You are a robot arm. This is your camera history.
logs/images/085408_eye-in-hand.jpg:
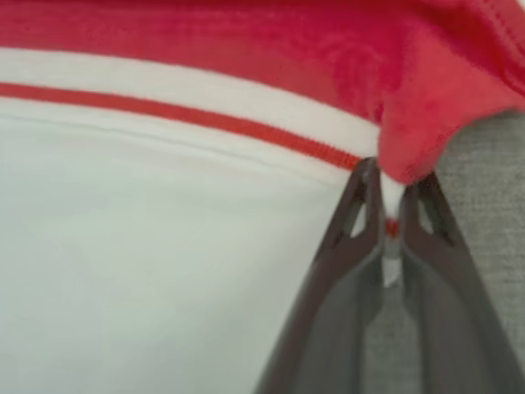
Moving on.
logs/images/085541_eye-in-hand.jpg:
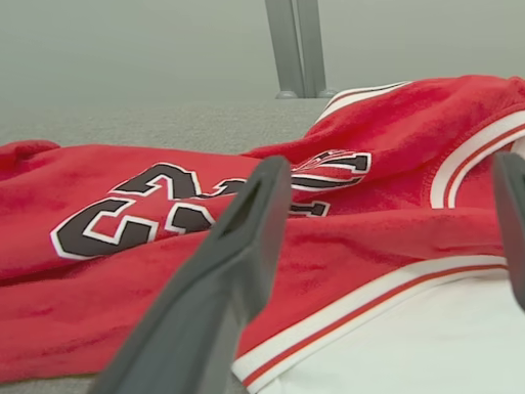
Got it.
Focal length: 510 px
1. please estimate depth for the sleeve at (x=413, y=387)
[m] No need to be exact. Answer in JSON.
{"result_m": 0.23}
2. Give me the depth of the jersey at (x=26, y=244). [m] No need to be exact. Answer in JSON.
{"result_m": 0.30}
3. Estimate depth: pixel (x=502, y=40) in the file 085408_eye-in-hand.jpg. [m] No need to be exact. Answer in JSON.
{"result_m": 0.09}
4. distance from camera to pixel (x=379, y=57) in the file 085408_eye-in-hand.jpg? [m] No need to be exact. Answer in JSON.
{"result_m": 0.11}
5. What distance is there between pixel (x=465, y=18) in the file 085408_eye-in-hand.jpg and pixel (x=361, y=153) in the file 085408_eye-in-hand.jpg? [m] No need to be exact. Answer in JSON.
{"result_m": 0.04}
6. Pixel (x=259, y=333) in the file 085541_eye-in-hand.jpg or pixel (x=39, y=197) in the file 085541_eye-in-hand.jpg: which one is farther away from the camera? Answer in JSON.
{"result": "pixel (x=39, y=197) in the file 085541_eye-in-hand.jpg"}
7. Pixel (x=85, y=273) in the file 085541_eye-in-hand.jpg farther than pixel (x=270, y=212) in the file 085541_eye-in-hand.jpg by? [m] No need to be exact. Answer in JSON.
{"result_m": 0.19}
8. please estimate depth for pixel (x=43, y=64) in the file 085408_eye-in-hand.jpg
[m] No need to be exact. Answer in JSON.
{"result_m": 0.13}
